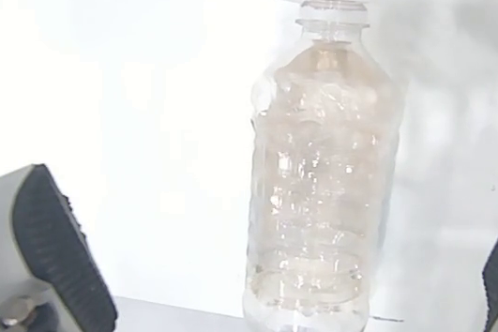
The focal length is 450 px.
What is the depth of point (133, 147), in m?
0.263
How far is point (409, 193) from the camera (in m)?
0.249
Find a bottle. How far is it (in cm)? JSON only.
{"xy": [327, 111], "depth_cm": 18.1}
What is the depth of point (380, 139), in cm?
18.8
